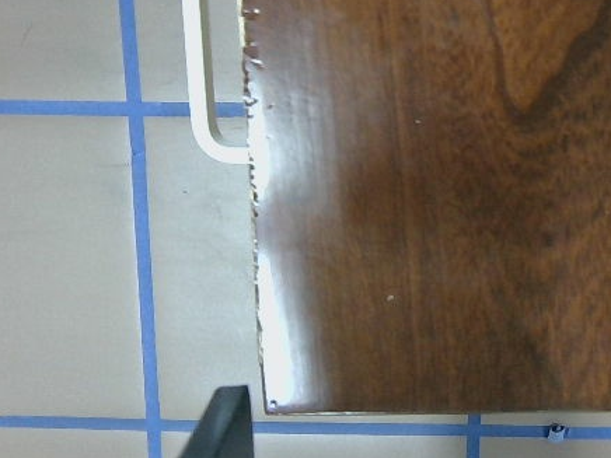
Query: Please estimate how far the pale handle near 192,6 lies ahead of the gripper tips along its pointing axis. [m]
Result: Approx. 0.134 m.
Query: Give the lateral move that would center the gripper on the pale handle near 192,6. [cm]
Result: Left by 10.1 cm.
